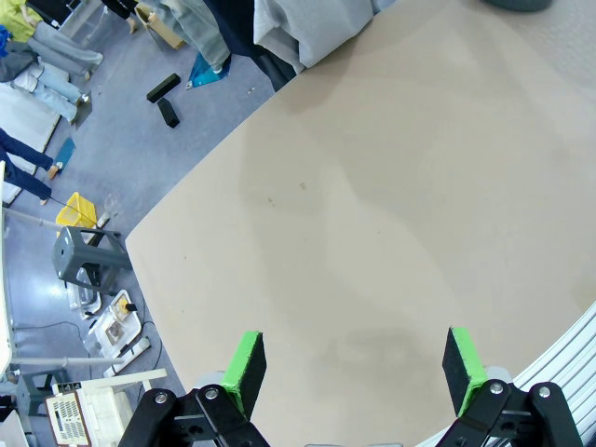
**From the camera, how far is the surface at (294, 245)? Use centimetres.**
50.1 centimetres from the camera.

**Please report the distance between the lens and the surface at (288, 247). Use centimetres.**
I'd estimate 50.4 centimetres.

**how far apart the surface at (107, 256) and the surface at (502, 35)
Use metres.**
My estimate is 2.051 metres.

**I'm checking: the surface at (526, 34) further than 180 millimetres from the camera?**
yes

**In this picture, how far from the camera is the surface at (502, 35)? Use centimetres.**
Close to 42.4 centimetres.

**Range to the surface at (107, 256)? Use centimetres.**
177.3 centimetres or so.

